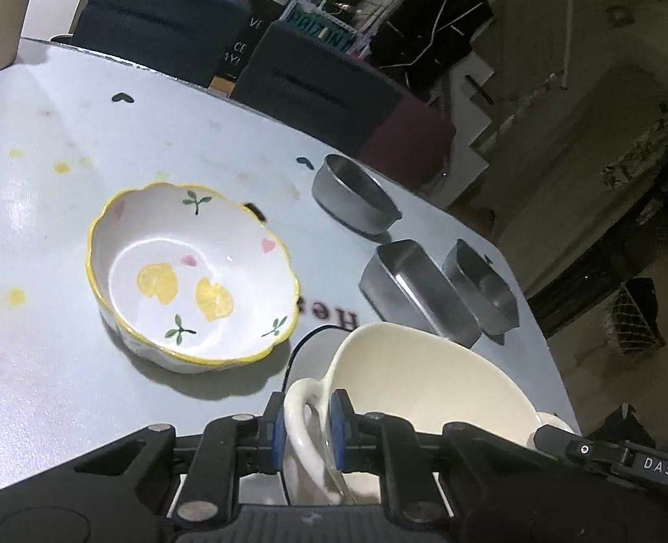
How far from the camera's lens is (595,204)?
2.186m

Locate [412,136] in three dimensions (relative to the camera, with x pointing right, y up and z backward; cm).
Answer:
(42.1, 72.9, -193.4)

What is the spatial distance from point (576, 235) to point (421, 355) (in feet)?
8.691

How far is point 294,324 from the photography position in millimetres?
241

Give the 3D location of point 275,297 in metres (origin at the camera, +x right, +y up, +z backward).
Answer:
(-0.041, -0.018, -0.267)

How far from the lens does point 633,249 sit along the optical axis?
6.535 feet

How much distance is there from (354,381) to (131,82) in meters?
0.451

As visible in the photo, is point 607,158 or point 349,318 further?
point 607,158

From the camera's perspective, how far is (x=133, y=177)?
0.977 feet

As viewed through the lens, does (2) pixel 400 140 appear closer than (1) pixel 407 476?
No

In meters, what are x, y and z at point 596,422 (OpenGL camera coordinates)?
(1.572, -0.834, -1.743)

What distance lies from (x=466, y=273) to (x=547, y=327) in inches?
91.55

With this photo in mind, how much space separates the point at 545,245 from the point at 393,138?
56.51 inches

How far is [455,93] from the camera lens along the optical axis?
6.246 ft

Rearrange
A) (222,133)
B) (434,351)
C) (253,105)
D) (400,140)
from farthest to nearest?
(400,140) → (253,105) → (222,133) → (434,351)

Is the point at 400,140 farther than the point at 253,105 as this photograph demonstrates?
Yes

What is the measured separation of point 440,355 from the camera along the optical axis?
230mm

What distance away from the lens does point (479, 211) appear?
2905 millimetres

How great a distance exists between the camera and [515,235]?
277.0 centimetres

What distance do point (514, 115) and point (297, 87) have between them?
5.924 feet

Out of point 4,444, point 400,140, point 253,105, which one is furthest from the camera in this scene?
point 400,140

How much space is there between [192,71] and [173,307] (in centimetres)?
74.0

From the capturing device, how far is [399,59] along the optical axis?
171.4 centimetres
